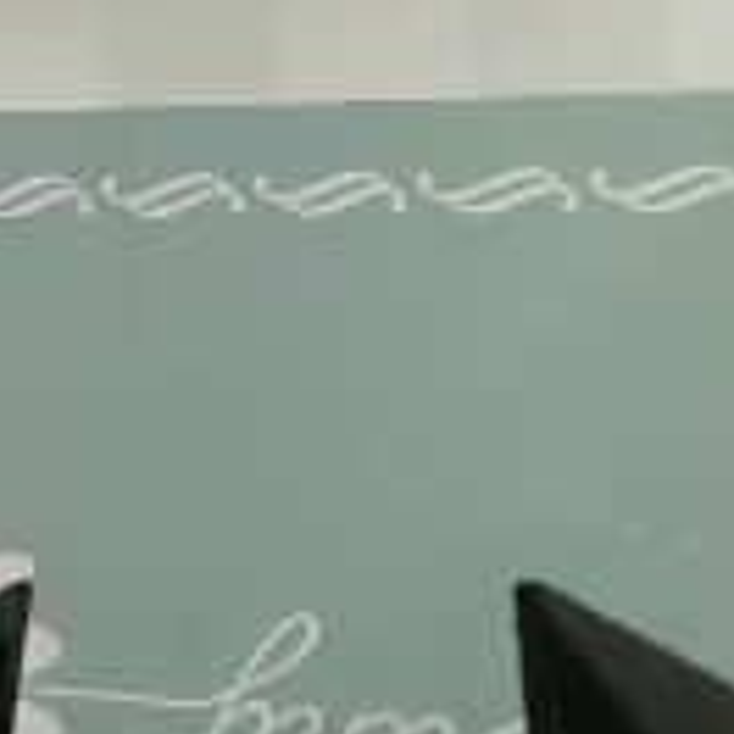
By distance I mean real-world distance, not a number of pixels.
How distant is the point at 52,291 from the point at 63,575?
0.068m

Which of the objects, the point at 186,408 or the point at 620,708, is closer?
the point at 620,708

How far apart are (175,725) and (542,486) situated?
0.345ft

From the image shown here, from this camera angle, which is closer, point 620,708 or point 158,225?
point 620,708

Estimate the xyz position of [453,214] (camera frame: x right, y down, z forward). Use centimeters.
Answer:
(1.8, -3.3, 27.7)

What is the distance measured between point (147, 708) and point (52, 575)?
39 millimetres

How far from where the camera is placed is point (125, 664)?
0.302 meters

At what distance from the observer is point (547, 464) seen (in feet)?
0.920

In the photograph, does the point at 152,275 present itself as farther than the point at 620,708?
Yes

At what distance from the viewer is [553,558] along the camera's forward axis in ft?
0.928

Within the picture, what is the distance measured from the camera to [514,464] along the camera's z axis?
281 mm

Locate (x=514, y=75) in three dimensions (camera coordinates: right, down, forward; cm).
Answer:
(3.1, -6.1, 27.2)

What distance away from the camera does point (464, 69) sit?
0.273m

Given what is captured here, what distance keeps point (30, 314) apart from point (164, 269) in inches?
1.36

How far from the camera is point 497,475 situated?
28.2 cm

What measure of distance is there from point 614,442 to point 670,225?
4.7 centimetres

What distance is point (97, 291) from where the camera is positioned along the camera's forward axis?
290 mm

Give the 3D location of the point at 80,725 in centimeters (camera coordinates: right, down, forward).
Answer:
(-7.0, 8.7, 30.6)

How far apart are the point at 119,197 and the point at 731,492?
148 mm

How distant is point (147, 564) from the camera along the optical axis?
297 mm

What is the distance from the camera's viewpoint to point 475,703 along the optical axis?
0.950 feet
